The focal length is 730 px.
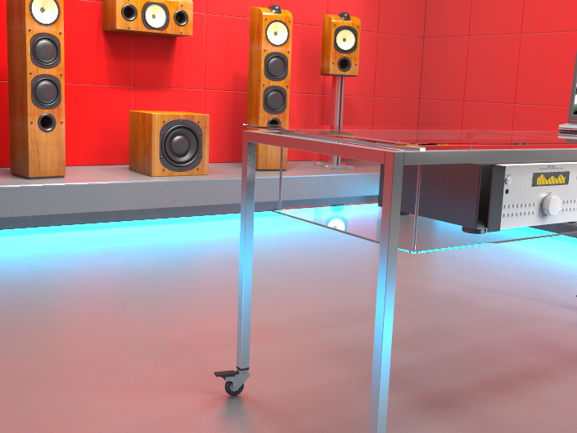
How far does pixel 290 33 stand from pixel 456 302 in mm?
2453

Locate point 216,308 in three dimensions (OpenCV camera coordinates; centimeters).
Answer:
(-25, 33, 259)

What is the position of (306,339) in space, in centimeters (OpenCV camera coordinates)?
(6, 39, 230)

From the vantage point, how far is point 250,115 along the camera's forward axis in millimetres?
4772

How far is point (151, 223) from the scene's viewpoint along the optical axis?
4.11 m

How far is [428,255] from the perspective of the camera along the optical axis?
3.56 metres

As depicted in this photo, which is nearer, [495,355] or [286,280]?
[495,355]

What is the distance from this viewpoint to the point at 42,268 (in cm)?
306

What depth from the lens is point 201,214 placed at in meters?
4.43

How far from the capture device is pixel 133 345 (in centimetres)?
220

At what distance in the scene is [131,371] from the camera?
6.58ft

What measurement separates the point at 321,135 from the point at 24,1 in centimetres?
277

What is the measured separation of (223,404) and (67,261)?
161cm

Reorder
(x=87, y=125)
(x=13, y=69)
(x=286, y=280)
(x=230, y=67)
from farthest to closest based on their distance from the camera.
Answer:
(x=230, y=67), (x=87, y=125), (x=13, y=69), (x=286, y=280)

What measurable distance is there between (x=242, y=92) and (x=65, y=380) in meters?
3.44

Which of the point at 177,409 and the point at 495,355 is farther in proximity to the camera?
the point at 495,355

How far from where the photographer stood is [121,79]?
4.62 m

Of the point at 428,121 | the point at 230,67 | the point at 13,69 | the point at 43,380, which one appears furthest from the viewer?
the point at 428,121

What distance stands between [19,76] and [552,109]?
342 centimetres

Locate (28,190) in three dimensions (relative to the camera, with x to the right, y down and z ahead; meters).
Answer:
(-1.28, -0.13, 3.65)

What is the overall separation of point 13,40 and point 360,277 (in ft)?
7.31

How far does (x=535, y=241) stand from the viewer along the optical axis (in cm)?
402

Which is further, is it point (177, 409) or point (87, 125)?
point (87, 125)
